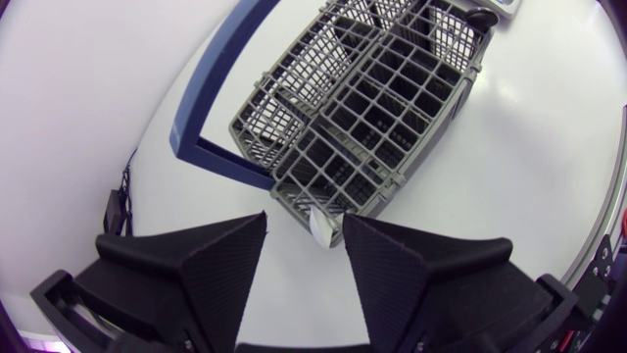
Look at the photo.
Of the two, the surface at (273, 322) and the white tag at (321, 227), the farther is the surface at (273, 322).
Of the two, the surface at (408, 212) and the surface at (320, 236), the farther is the surface at (408, 212).
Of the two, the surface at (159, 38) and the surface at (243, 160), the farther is the surface at (159, 38).
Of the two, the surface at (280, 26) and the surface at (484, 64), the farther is the surface at (280, 26).
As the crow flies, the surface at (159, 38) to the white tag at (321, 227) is 62.1 centimetres.
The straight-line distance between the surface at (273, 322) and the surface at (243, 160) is 27.6 centimetres.
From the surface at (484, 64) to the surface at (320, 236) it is 29.2 centimetres.
